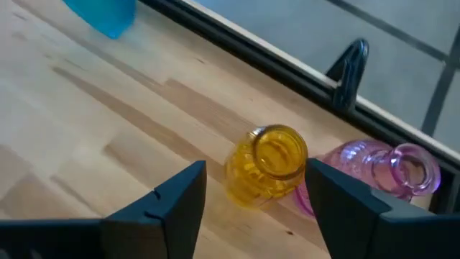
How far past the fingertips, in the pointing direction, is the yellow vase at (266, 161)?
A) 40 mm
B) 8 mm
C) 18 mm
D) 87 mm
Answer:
A)
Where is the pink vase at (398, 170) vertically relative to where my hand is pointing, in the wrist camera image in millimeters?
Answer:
down: 17 mm
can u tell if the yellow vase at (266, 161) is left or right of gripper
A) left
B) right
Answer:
B)
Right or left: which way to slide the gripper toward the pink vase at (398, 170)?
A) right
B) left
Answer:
A)
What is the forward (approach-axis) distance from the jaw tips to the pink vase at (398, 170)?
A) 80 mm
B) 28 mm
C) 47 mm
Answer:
B)
